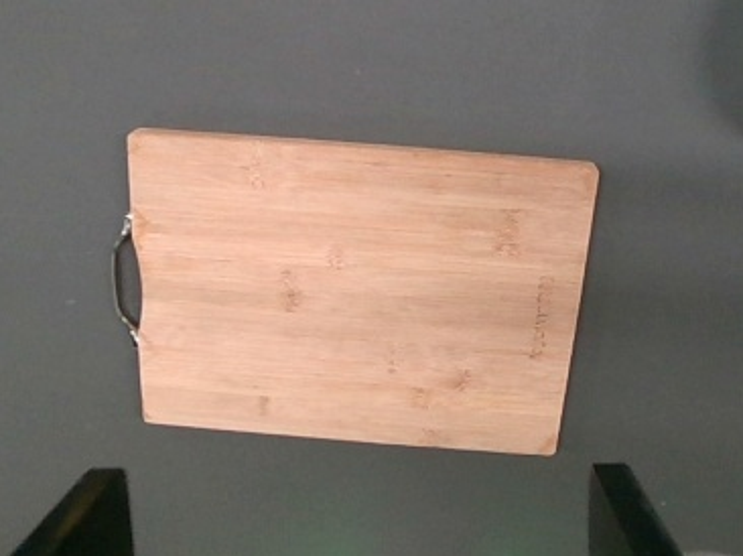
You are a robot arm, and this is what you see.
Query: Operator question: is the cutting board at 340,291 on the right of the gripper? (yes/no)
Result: no
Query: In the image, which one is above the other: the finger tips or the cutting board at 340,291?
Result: The cutting board at 340,291 appears above the finger tips in the image.
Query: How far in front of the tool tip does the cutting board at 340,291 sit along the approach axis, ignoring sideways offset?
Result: Looks like 41.8cm.
